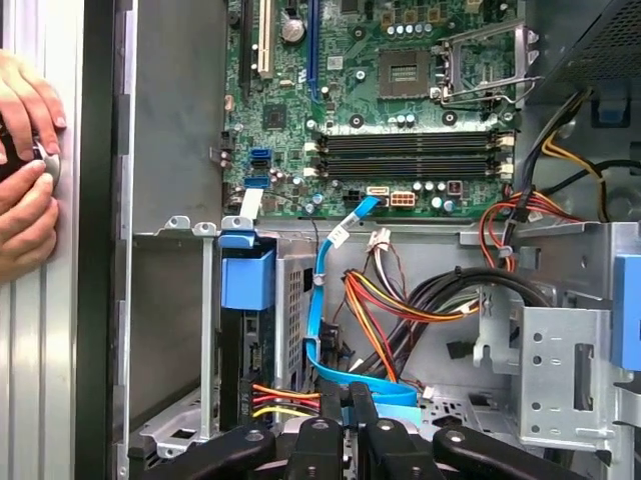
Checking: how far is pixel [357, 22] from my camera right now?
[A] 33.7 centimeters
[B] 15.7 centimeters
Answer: [A]
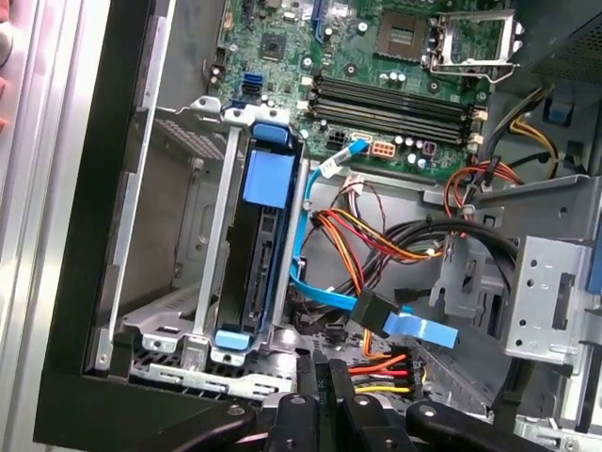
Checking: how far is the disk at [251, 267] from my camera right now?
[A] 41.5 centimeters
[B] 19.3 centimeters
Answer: [B]
